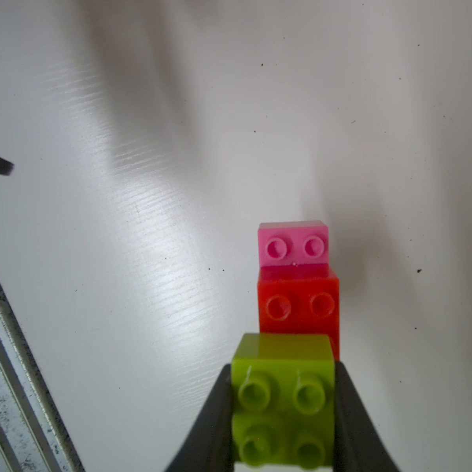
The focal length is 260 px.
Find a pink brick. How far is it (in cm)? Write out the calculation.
Position in the image: (294, 243)
Edges: (258, 245), (328, 241)
Apparent span = √((328 - 258)² + (245 - 241)²) = 70 px
Real span ≈ 2.8 cm
Distance = focal length × real span / apparent span = 260 × 2.8 / 70 = 10.4 cm
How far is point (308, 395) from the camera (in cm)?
7.6
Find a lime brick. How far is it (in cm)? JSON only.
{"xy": [281, 366], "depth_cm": 7.7}
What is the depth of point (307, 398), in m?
0.076
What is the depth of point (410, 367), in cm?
23.4
